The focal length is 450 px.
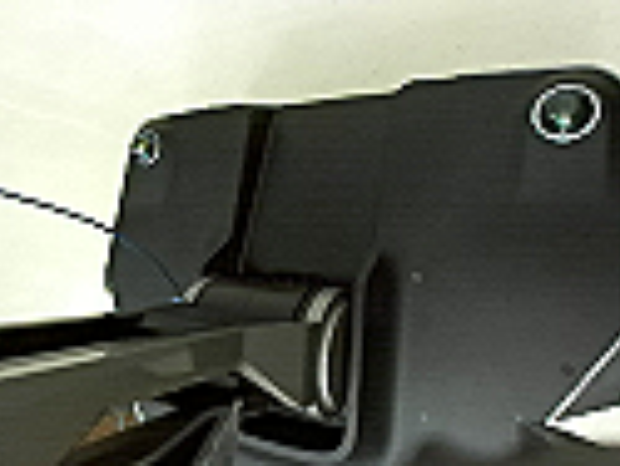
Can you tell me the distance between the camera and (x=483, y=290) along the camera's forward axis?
1.389 ft

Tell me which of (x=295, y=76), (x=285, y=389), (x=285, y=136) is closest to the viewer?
(x=285, y=389)

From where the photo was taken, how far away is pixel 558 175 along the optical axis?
41.2cm

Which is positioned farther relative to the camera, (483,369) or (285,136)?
(285,136)

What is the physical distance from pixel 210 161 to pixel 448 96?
318 millimetres

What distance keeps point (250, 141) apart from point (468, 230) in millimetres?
306

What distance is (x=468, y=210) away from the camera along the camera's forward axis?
438 millimetres

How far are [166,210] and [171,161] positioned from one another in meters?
0.073

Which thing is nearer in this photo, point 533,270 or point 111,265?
point 533,270

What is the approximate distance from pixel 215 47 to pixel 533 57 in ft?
2.064

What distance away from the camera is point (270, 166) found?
0.610 m

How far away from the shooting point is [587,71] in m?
0.410

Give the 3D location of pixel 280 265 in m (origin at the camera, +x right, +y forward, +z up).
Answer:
(-0.037, 0.561, -0.040)

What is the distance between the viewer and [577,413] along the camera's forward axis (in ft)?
1.261

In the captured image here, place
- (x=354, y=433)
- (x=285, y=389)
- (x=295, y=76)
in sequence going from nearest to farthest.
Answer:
(x=285, y=389) < (x=354, y=433) < (x=295, y=76)

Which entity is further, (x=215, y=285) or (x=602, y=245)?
(x=215, y=285)

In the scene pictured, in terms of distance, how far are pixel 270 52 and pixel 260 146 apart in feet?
1.273

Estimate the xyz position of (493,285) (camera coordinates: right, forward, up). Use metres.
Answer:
(0.171, 0.421, -0.049)

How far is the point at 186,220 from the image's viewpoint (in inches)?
24.02

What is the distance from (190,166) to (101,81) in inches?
27.09

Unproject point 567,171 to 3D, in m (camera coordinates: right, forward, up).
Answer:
(0.234, 0.409, 0.057)

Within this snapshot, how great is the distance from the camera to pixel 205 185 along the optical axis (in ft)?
1.989

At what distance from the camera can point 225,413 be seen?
0.495 feet
